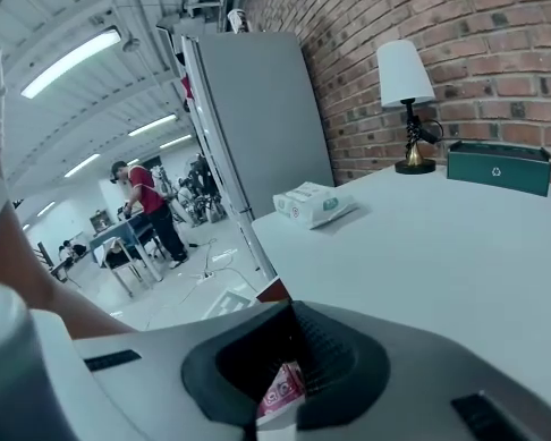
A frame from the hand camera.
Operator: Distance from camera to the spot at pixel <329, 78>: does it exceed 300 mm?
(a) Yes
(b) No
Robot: (a)
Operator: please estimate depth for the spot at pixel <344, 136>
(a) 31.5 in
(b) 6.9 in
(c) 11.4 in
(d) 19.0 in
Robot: (a)
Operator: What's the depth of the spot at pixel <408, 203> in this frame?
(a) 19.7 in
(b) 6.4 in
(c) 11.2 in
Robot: (c)
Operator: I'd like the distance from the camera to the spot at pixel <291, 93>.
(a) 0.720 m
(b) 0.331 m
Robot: (a)
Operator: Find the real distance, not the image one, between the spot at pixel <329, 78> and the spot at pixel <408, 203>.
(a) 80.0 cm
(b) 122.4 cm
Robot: (a)
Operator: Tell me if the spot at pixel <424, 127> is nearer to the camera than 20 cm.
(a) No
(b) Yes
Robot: (a)
